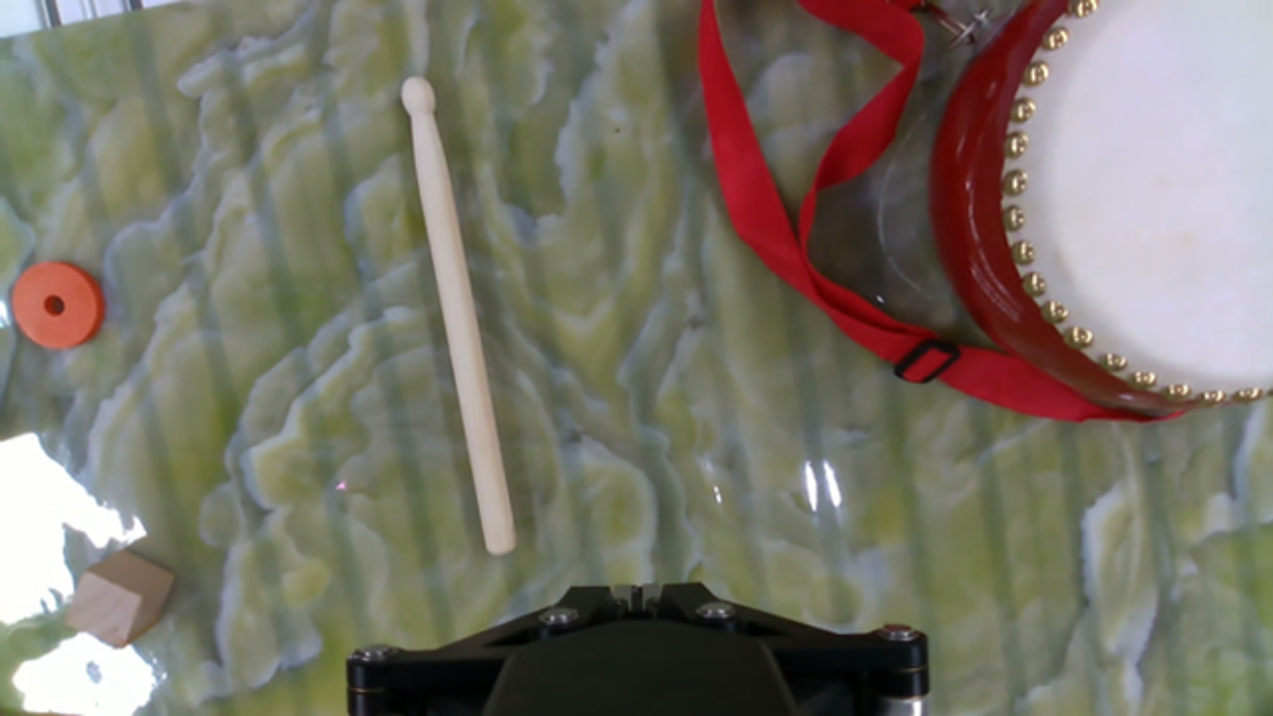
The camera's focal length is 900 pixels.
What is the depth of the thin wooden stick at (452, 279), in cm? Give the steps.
Actual span: about 22.9 cm
Edges: (414, 76), (504, 553)
Span in pixels = sqrt((504 - 414)^2 + (553 - 76)^2) = 485 px
Depth = focal length * actual span / span in pixels = 900 * 22.9 / 485 = 42.5 cm
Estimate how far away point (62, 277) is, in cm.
43.1
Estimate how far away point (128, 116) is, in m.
0.426
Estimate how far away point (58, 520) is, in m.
0.454
